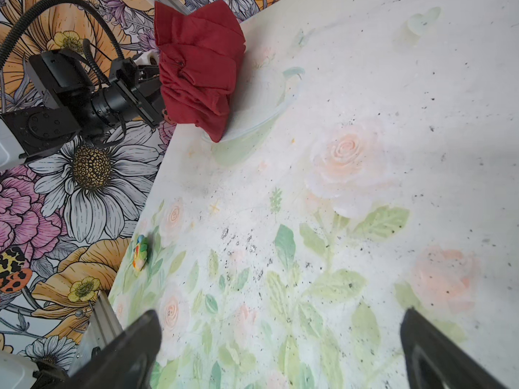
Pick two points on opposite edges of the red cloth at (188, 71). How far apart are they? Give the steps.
Actual size ~ 13.5 cm
Opposite edges: (160, 72), (239, 70)
Size in pixels = sqrt((239 - 160)**2 + (72 - 70)**2) = 79 px
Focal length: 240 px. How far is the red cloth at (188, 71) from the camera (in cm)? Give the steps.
Distance from the camera = focal length * actual size / size in pixels = 240 * 13.5 / 79 = 41.0 cm
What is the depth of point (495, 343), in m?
0.16
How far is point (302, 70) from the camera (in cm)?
38.7
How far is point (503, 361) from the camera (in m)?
0.15
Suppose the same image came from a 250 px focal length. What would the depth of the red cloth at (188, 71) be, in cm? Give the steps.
Distance from the camera = focal length * actual size / size in pixels = 250 * 13.5 / 79 = 42.7 cm
